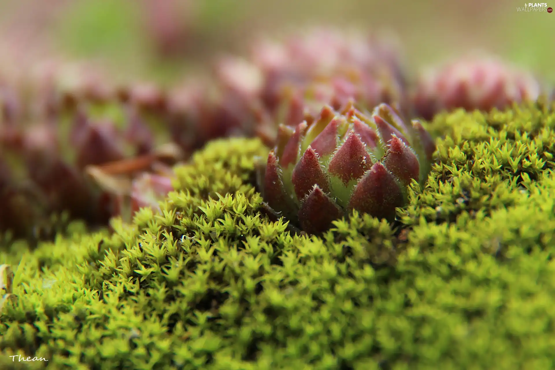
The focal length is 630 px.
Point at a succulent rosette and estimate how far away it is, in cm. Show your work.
Pixel: (344, 166)
Endpoints: (261, 190), (433, 141)
Apparent size = sqrt((433 - 261)^2 + (190 - 141)^2) = 179 px
Physical size ≈ 2.8 cm
Distance from the camera = focal length * physical size / apparent size = 630 * 2.8 / 179 = 9.9 cm
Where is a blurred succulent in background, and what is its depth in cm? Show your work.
Pixel: (313, 76)
Endpoints: (223, 86), (399, 66)
Apparent size = sqrt((399 - 223)^2 + (86 - 66)^2) = 177 px
Physical size ≈ 4.6 cm
Distance from the camera = focal length * physical size / apparent size = 630 * 4.6 / 177 = 16.4 cm
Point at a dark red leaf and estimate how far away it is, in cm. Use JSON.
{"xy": [377, 194], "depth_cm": 9.5}
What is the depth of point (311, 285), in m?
0.087
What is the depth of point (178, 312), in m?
0.090
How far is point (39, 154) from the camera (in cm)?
13.7
